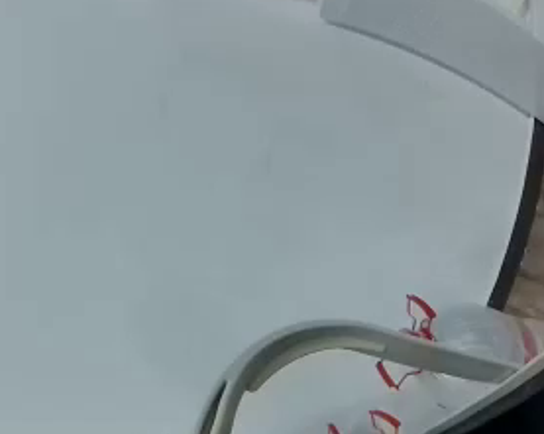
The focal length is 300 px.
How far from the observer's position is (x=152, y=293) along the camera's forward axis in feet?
2.359

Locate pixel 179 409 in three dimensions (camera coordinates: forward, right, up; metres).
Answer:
(0.729, -0.253, -0.569)

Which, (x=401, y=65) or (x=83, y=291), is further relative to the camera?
(x=401, y=65)

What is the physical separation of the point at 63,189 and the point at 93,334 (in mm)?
428

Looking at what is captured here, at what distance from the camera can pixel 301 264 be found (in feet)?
2.543

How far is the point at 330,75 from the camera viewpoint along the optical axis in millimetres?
780

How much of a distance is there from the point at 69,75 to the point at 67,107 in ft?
0.298

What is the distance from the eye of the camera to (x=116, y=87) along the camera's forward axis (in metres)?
0.703

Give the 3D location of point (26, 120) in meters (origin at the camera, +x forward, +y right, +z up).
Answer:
(0.665, -0.654, 0.317)

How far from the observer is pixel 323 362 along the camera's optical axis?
30.25 inches

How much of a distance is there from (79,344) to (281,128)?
0.822m

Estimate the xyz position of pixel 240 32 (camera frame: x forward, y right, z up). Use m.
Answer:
(0.746, -0.057, 0.474)

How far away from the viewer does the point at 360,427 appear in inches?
30.81

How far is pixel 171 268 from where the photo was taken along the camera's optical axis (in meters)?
0.727

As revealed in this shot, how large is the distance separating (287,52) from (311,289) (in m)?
0.605

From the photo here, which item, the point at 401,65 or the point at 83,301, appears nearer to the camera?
the point at 83,301

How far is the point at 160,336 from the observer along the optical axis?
0.721 m

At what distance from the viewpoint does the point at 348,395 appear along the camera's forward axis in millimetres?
778

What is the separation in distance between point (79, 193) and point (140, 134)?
0.225 metres

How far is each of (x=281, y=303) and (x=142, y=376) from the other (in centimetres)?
45.9
